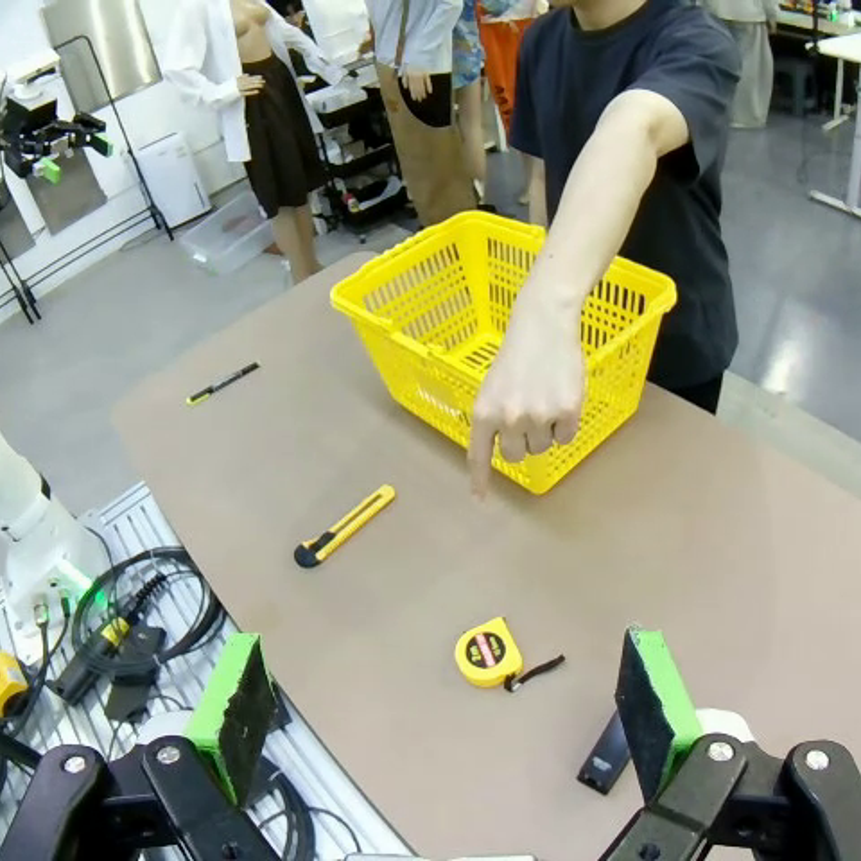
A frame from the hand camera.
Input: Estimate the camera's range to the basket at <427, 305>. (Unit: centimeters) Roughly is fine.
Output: 88cm
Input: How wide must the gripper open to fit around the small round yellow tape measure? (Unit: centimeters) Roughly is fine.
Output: 6cm
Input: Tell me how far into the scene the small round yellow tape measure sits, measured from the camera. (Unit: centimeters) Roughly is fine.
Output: 60cm
